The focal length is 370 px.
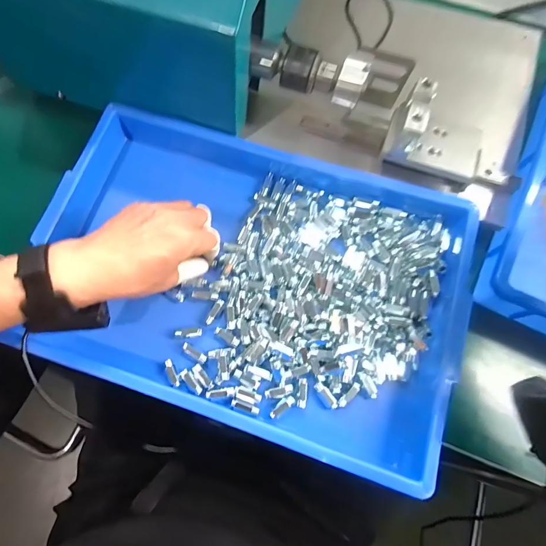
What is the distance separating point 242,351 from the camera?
0.380 meters

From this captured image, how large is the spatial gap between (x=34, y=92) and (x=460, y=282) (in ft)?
1.821

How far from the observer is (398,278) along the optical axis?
0.411m

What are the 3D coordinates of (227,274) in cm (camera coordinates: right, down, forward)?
(-5.2, 0.2, 40.0)

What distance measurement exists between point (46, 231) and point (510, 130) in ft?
1.734

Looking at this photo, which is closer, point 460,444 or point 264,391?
point 264,391

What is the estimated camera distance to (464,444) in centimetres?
42.7

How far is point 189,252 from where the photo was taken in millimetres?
328

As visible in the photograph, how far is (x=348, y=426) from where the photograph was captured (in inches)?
14.77

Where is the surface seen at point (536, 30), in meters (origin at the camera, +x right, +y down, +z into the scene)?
(0.329, -0.309, 0.537)

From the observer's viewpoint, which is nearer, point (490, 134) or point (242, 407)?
point (242, 407)

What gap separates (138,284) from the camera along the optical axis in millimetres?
305

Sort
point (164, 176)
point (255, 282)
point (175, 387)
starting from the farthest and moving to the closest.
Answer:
point (164, 176) > point (255, 282) > point (175, 387)

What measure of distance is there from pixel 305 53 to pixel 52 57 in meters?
0.305

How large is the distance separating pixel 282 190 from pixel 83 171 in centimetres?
22.6

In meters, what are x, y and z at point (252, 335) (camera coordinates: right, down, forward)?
(-0.024, 0.065, 0.381)

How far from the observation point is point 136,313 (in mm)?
382

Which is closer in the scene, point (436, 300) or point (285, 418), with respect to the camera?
point (285, 418)

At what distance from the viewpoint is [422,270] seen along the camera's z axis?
414 mm

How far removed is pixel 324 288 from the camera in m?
0.390

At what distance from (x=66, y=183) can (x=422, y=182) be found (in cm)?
39.4

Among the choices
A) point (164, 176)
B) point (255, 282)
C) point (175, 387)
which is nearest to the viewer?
point (175, 387)

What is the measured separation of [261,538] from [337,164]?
0.440m
